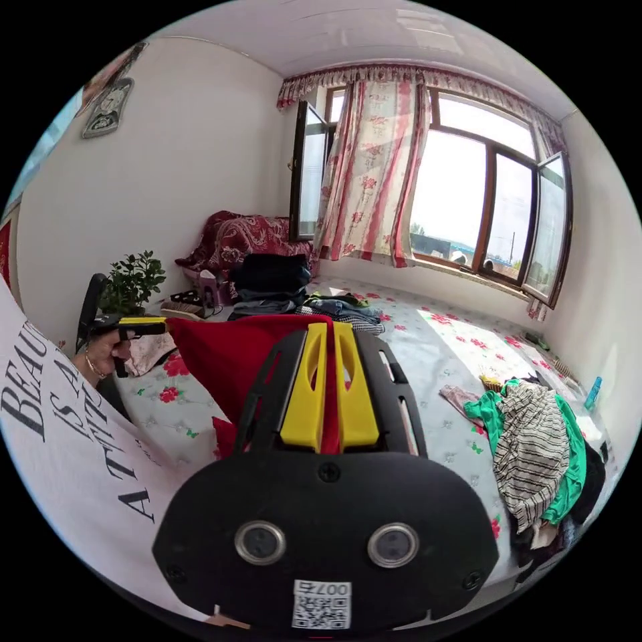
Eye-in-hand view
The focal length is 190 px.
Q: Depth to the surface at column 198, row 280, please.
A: roughly 134.1 cm
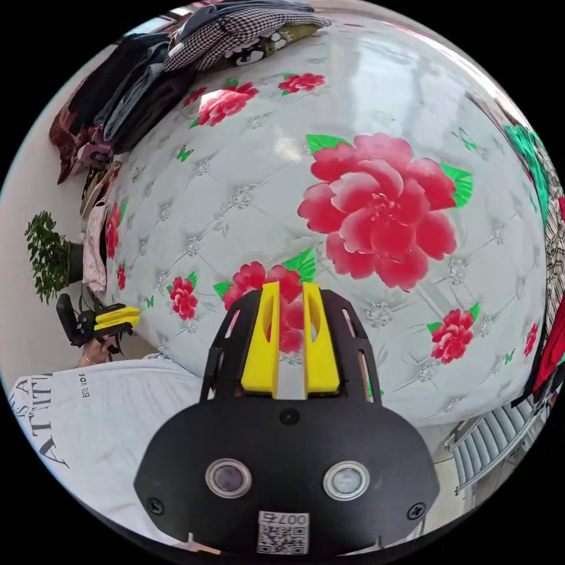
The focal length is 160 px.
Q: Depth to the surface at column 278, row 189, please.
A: roughly 21.4 cm
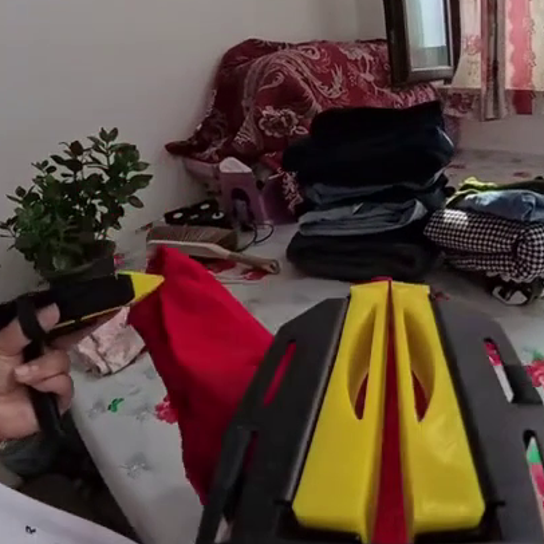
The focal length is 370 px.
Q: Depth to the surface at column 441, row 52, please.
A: roughly 179.9 cm
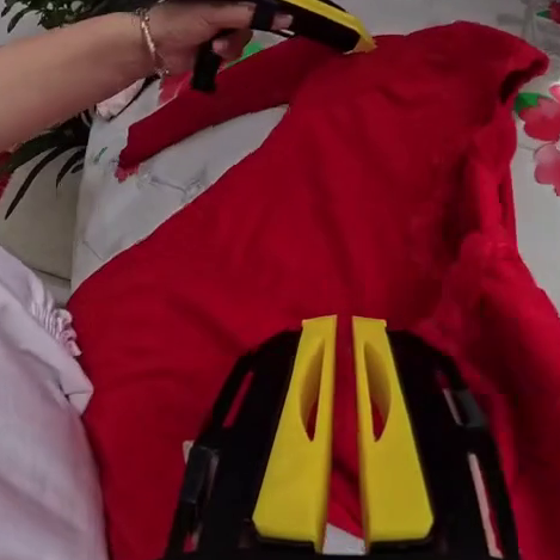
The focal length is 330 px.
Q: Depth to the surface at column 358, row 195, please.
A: roughly 24.6 cm
